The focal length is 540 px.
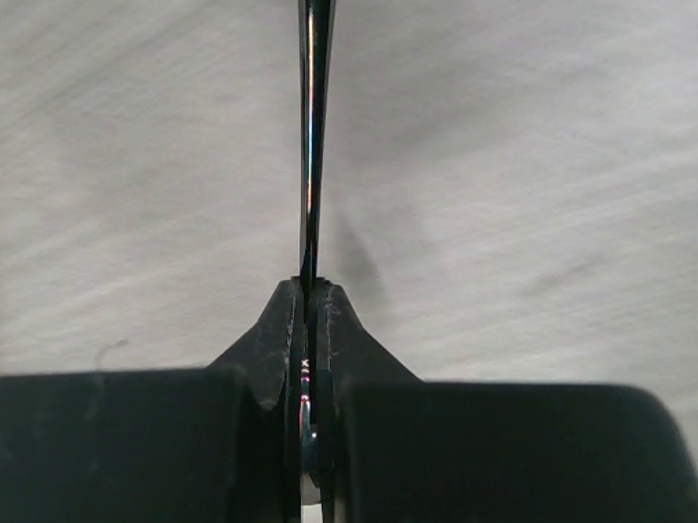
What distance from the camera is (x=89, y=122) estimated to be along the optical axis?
0.20m

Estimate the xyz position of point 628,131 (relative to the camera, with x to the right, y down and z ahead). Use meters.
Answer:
(0.084, -0.040, 0.164)

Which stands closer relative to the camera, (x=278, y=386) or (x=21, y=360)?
(x=278, y=386)

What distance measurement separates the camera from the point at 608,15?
0.489 feet

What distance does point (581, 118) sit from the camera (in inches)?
6.47

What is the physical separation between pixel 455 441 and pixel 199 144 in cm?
18.1

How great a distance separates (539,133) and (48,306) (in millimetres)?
233

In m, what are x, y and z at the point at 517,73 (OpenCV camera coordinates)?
(0.051, -0.057, 0.161)

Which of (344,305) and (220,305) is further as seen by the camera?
(220,305)

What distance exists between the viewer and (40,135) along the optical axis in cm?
20.6

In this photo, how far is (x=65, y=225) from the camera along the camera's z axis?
0.23 metres

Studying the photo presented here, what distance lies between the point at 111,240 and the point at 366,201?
0.11 metres

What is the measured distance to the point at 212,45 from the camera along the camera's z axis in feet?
0.57

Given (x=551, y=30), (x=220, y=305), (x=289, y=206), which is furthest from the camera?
(x=220, y=305)

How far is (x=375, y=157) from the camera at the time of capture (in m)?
0.18

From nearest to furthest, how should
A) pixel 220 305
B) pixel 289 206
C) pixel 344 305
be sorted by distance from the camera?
1. pixel 344 305
2. pixel 289 206
3. pixel 220 305

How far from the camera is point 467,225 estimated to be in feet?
0.62

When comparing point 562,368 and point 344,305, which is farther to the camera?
point 562,368

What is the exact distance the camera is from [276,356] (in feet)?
0.30

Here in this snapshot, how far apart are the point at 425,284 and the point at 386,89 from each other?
75 millimetres

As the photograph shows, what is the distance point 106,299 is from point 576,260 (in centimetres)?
20.0

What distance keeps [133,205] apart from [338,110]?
96 mm

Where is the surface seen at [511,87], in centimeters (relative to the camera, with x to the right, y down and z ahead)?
(5.0, -5.3, 16.4)
